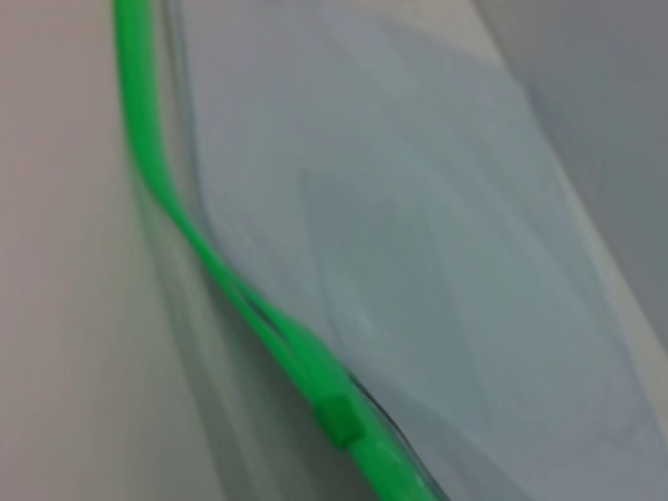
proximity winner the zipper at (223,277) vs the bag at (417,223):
the zipper
